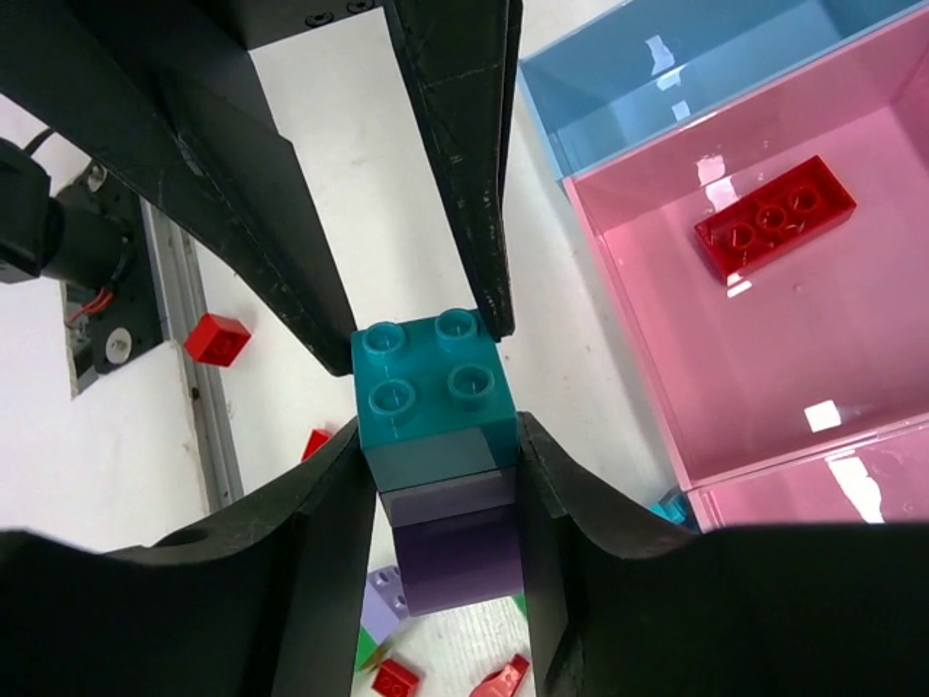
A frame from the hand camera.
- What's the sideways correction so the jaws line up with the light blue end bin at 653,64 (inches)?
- 4.4 in to the right.
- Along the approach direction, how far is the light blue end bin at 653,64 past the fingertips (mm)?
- 248 mm.
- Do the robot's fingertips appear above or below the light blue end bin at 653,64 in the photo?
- Below.
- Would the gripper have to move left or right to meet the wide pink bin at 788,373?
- Right.
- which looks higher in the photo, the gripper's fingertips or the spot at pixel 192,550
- The gripper's fingertips.
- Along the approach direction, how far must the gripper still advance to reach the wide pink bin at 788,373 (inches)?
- 3.6 in.
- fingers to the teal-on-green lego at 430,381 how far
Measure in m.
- 0.033 m.
